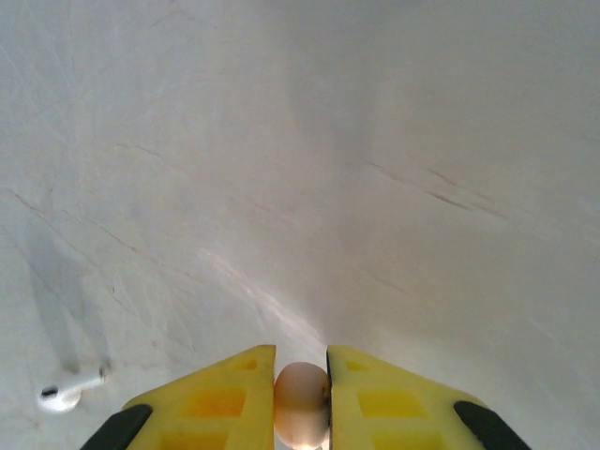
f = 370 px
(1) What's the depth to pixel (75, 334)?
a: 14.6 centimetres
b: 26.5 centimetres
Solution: a
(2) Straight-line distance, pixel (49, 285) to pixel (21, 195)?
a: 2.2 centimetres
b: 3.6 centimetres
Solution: b
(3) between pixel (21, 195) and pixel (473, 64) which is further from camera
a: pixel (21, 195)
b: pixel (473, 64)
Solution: a
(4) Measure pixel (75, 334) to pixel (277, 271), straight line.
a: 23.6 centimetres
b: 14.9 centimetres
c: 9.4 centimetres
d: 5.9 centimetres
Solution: c
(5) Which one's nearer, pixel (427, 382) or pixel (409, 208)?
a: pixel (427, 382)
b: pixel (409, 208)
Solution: a
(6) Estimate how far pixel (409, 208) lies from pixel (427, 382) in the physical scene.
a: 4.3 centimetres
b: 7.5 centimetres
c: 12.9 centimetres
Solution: a
